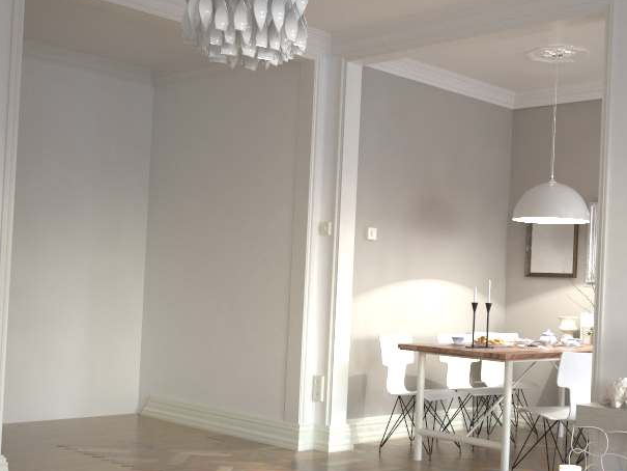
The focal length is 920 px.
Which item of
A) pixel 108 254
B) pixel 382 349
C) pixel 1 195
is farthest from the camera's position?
pixel 108 254

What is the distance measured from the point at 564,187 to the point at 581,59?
97 cm

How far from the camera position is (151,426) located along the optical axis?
690 centimetres

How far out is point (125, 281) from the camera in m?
7.53

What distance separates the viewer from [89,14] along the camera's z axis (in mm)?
6136

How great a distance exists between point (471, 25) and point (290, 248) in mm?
1935

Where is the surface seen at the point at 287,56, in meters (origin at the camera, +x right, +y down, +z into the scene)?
(-0.07, -0.51, 2.67)

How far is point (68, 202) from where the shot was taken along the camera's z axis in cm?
721

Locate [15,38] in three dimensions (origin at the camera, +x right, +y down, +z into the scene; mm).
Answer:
(-1507, -994, 4851)

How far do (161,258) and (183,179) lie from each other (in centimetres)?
67

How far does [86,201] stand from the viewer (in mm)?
7312

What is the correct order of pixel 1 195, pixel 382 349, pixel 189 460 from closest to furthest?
pixel 1 195 < pixel 189 460 < pixel 382 349

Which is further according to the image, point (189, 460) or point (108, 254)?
point (108, 254)

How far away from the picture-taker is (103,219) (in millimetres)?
7404

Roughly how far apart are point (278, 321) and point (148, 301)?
1628 millimetres

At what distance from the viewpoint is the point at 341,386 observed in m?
6.17

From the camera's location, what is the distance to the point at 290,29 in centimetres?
258

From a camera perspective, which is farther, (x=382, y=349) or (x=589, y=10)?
(x=382, y=349)

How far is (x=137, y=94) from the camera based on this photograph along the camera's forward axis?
7624 mm

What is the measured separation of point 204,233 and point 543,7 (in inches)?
125

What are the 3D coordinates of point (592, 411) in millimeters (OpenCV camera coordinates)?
(1343, 847, 4315)

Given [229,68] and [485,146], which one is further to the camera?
[485,146]

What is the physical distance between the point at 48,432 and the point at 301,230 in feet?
7.45
